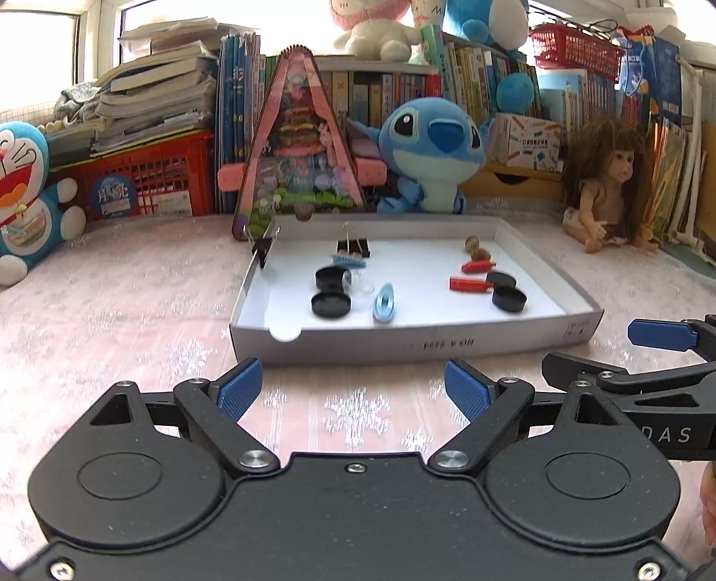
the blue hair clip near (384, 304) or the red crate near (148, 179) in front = blue hair clip
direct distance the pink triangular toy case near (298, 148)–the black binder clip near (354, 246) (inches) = 6
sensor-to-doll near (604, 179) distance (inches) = 17
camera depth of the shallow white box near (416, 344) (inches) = 9
